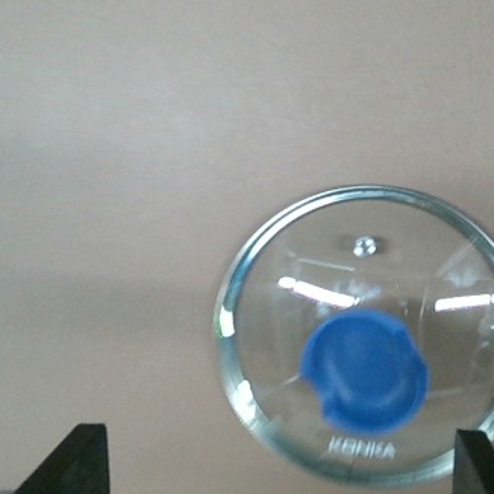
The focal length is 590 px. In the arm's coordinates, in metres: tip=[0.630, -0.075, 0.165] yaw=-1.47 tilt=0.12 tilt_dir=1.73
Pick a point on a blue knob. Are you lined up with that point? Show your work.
Blue knob: at (362, 362)
Where the gripper would land: (326, 347)
Error right in the picture: about 0.018 m
Error up in the picture: about -0.006 m
Picture right, in the arm's axes = (cos(yaw), sin(yaw)) = (cos(-1.47), sin(-1.47)) = (0.101, -0.995)
Picture up, in the arm's axes = (-sin(yaw), cos(yaw)) = (0.995, 0.101)
Move = error right * picture right + error up * picture up = 0.018 * (0.101, -0.995) + (-0.006) * (0.995, 0.101) = (-0.004, -0.019) m
Goal = tip + move = (0.630, -0.075) + (-0.004, -0.019) = (0.626, -0.094) m
Distance to move = sqrt((-0.004)^2 + (-0.019)^2) = 0.019 m
Lined up (within 0.02 m)? 0.019 < 0.02, so yes
